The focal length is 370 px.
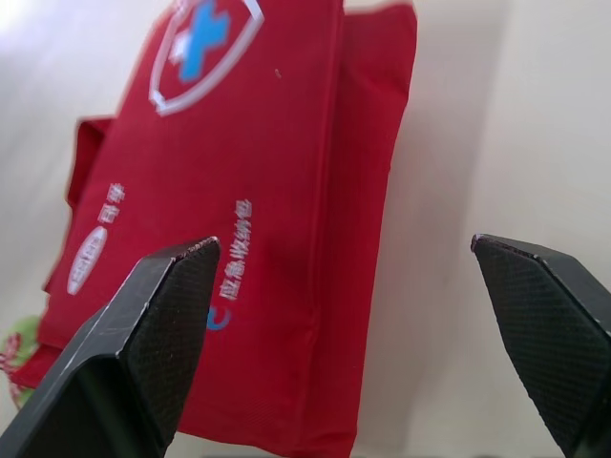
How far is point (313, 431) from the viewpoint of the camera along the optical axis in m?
0.103

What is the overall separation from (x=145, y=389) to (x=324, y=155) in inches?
3.40

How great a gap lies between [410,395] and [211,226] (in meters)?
0.088

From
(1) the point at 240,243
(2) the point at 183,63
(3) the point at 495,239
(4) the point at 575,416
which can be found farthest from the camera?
(2) the point at 183,63

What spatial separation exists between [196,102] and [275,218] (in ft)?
0.227

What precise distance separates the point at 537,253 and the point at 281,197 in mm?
73

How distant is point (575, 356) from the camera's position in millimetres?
63

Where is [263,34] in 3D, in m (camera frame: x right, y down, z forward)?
(-0.017, -0.076, 0.144)

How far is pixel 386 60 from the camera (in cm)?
13.2

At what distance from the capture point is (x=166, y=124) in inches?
6.26

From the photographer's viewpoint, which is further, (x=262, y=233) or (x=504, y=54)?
(x=504, y=54)

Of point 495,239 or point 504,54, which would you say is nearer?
point 495,239

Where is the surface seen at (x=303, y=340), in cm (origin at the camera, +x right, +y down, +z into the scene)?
(-0.1, 3.3, 10.9)

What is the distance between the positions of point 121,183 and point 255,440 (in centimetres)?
11.8

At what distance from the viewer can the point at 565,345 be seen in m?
0.065

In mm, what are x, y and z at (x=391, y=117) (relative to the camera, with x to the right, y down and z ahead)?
(30, -39, 131)

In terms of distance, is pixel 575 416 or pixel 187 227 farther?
pixel 187 227

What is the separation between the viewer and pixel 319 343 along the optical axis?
11.2 centimetres

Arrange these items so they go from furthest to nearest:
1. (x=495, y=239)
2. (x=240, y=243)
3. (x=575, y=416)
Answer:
(x=240, y=243) > (x=495, y=239) > (x=575, y=416)

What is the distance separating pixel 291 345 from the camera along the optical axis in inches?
4.27

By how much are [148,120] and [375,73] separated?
0.102 m

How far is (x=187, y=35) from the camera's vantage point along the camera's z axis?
16.6 centimetres

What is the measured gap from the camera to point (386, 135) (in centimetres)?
12.8
